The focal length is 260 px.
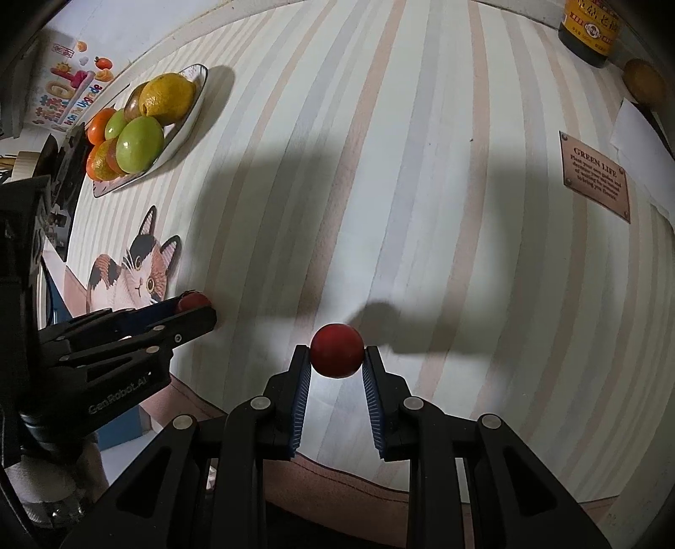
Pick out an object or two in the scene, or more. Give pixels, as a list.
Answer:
- small brown sign [595,175]

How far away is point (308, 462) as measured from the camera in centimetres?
15.7

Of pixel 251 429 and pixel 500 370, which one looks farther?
pixel 500 370

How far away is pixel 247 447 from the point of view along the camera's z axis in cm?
5.4

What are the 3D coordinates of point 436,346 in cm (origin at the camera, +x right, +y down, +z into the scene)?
(5.7, 3.3, 13.7)

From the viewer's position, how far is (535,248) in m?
0.12

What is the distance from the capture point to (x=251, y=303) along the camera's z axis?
0.17 meters

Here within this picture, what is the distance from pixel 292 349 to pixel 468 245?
12.4cm

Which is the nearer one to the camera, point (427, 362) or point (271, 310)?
point (427, 362)

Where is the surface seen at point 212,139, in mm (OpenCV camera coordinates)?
(-115, -138, 197)

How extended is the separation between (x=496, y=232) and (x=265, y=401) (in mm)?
144

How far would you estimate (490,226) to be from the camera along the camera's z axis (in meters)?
0.13

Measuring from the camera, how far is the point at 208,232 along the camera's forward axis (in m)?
0.19

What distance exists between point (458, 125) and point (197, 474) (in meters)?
0.21

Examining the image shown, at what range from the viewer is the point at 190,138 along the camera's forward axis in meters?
0.21

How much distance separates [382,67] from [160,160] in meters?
0.22

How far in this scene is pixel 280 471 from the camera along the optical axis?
0.16 m

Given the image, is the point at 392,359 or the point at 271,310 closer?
the point at 392,359
